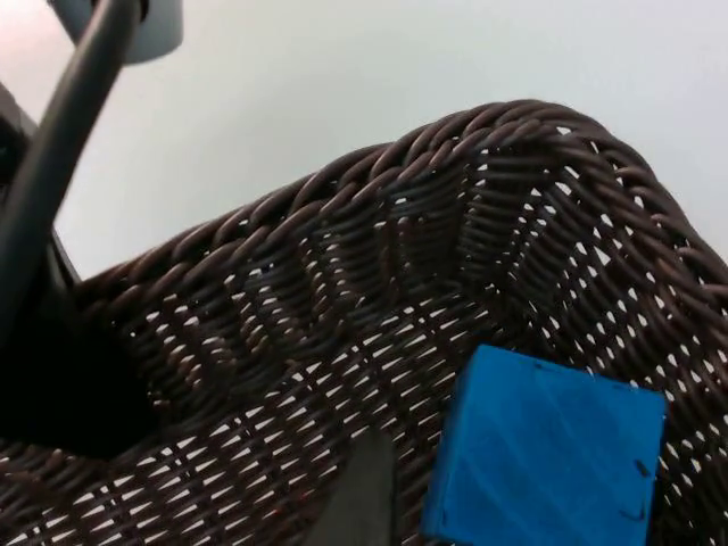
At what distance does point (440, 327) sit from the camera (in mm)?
301

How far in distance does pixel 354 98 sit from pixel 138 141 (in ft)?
0.424

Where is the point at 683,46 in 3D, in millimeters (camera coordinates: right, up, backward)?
(190, 147, -416)

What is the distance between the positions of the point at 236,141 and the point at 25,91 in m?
0.135

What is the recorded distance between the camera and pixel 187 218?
1.280 feet

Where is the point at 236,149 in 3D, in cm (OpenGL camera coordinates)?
(-7.4, 8.3, -40.4)

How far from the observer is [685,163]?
39.0cm

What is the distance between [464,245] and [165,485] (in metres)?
0.153

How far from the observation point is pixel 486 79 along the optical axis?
1.359ft

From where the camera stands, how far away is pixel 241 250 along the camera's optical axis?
8.38 inches

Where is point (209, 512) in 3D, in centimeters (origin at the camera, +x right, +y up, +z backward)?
(-6.1, -8.7, -27.7)

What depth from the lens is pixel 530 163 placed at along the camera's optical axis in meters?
0.234

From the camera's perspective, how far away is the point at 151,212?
15.45 inches

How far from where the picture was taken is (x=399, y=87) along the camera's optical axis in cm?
41.4

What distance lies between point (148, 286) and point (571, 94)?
11.62 inches

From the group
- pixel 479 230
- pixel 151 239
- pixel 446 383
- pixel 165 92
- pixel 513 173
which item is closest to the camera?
pixel 513 173

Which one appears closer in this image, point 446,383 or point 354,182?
point 354,182

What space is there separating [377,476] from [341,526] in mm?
14

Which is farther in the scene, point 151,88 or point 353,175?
point 151,88

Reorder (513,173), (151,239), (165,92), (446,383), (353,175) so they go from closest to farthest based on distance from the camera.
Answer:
(353,175) → (513,173) → (446,383) → (151,239) → (165,92)

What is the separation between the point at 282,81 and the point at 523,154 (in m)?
0.227

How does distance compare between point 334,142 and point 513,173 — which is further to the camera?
point 334,142

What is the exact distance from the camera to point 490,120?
21.8 cm
